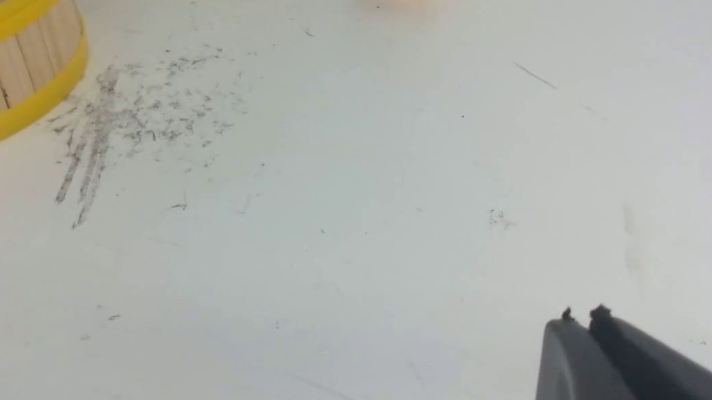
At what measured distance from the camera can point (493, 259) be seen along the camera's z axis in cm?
29.7

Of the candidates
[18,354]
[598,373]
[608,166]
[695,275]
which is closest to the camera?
[598,373]

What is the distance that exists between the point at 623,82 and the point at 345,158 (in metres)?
0.20

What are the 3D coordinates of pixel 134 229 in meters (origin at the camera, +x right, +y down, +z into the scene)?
(-0.109, 0.014, 0.302)

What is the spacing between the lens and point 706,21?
0.49 metres

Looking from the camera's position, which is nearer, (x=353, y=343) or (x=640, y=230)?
(x=353, y=343)

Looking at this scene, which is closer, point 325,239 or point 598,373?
point 598,373

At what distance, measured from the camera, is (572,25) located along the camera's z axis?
478mm

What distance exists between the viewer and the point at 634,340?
0.10 metres

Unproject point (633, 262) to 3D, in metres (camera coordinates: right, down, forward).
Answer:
(0.132, 0.030, 0.298)

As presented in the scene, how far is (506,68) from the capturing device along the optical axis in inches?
16.85

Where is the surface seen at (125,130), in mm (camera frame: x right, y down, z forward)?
(-135, -41, 361)

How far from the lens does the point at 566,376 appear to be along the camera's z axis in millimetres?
91

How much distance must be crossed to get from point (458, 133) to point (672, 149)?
124 mm

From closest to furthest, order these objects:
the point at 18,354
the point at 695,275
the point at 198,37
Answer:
the point at 18,354 → the point at 695,275 → the point at 198,37

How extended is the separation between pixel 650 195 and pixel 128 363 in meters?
0.27

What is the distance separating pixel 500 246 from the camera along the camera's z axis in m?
0.30

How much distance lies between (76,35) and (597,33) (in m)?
0.36

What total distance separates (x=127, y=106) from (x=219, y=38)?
9.9cm

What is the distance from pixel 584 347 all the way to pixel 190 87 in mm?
345

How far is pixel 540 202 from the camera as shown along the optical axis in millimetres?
329

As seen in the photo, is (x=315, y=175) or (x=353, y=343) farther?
(x=315, y=175)

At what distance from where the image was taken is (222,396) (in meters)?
0.24
